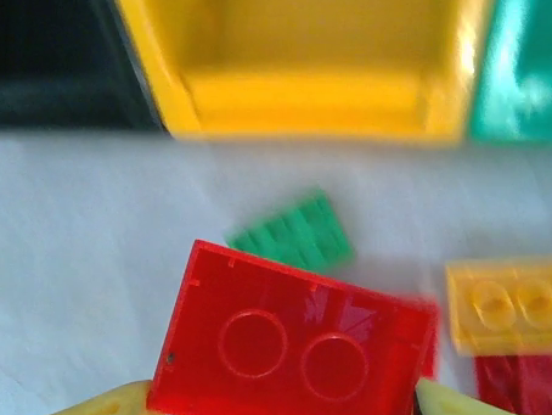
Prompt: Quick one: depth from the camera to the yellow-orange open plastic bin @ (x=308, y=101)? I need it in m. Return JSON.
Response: {"answer_m": 0.185}

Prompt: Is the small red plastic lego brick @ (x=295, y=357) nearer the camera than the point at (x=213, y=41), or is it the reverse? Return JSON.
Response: {"answer": "small red plastic lego brick @ (x=295, y=357)"}

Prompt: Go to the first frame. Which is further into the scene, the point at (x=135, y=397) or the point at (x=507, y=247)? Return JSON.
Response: {"answer": "point at (x=507, y=247)"}

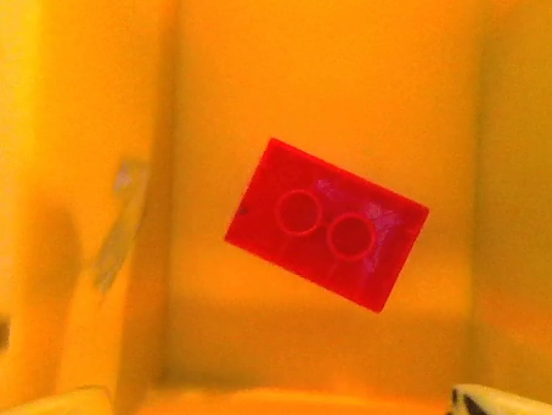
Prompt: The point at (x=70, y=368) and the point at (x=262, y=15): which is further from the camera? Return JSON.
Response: {"answer": "point at (x=262, y=15)"}

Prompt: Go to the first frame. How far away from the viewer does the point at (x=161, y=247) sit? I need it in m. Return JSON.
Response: {"answer_m": 0.238}

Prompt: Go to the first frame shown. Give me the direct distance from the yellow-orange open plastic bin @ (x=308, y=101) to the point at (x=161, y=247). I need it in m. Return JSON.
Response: {"answer_m": 0.106}

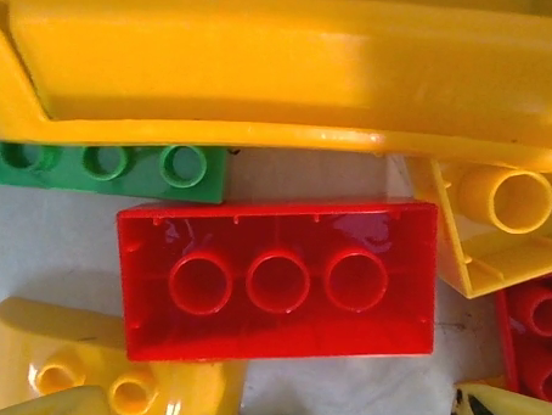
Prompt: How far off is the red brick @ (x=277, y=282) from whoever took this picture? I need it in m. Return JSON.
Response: {"answer_m": 0.100}

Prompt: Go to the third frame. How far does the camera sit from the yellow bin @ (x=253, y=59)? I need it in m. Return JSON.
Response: {"answer_m": 0.074}

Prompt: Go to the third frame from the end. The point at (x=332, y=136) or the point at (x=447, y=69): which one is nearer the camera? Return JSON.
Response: {"answer": "point at (x=447, y=69)"}

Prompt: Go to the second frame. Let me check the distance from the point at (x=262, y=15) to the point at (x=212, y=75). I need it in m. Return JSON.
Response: {"answer_m": 0.025}

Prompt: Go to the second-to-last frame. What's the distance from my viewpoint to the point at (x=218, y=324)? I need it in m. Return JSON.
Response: {"answer_m": 0.158}

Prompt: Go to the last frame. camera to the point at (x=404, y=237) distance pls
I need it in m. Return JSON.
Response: {"answer_m": 0.098}

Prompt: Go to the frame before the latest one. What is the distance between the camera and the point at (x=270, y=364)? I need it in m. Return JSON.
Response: {"answer_m": 0.156}

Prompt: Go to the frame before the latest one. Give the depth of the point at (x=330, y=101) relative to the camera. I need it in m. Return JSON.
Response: {"answer_m": 0.155}

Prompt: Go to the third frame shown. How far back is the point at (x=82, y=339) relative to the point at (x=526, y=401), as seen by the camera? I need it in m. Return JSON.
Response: {"answer_m": 0.023}

